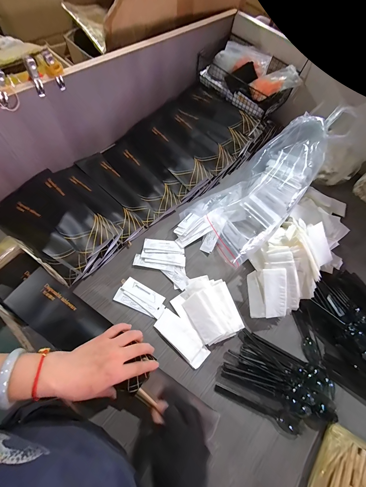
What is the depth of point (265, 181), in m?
0.407
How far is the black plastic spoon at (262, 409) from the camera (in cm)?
38.2
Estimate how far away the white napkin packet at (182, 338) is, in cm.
42.6
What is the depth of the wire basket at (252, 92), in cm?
64.4
